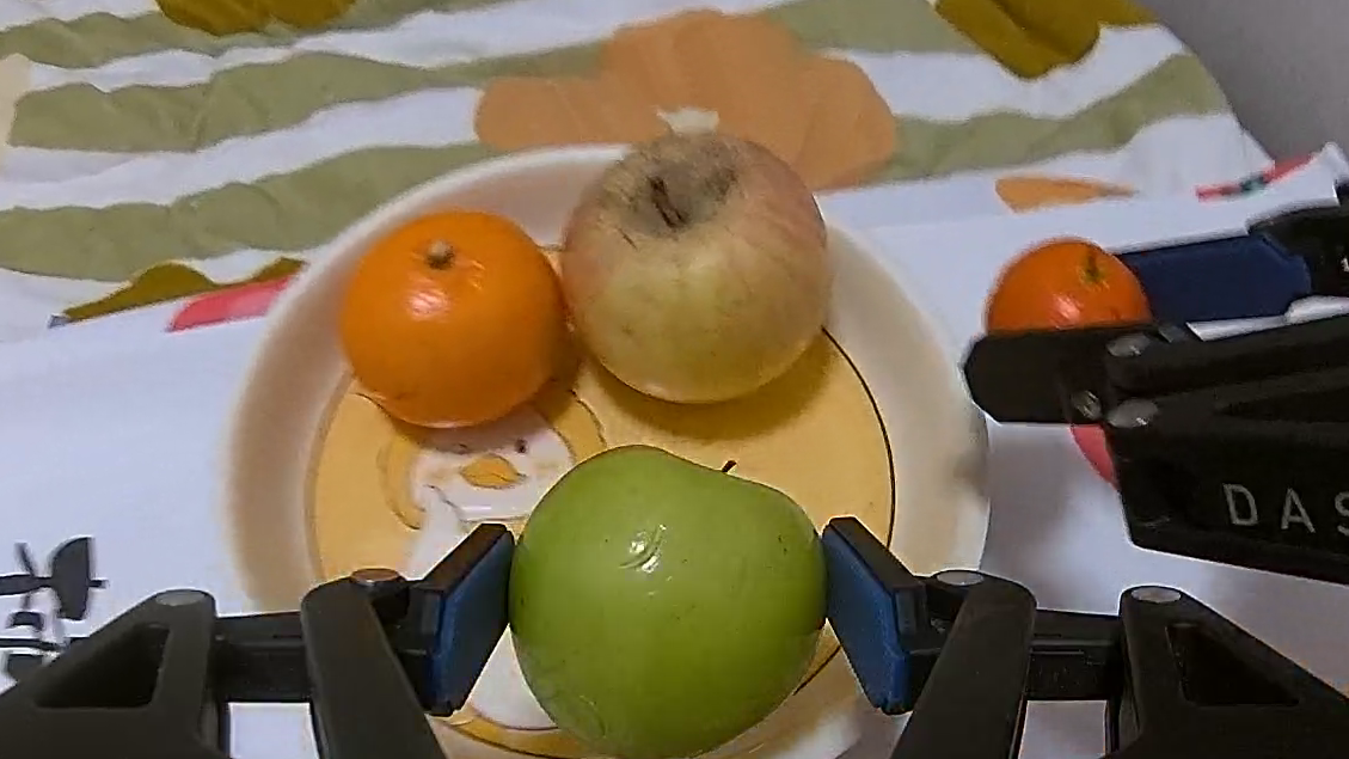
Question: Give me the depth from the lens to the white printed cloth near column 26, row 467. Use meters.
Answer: 0.238m.

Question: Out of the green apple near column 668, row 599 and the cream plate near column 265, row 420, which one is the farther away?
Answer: The cream plate.

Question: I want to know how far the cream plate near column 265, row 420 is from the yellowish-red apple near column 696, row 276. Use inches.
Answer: 4.8in.

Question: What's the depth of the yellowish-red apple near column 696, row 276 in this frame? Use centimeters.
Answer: 20.9cm.

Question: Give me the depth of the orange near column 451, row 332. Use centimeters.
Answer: 22.0cm.

